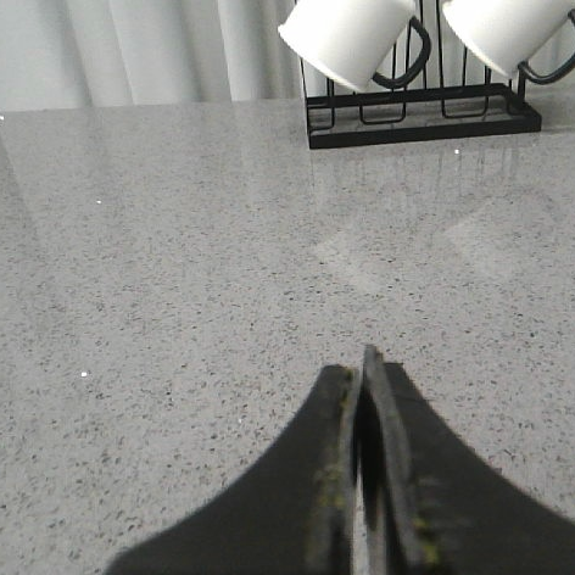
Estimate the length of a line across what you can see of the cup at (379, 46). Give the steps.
Real span ~ 12.6 cm
Opposite edges: (290, 46), (430, 46)
Apparent span = 430 - 290 = 140 px
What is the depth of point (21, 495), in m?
0.242
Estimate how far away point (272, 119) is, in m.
0.661
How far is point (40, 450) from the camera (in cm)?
26.2
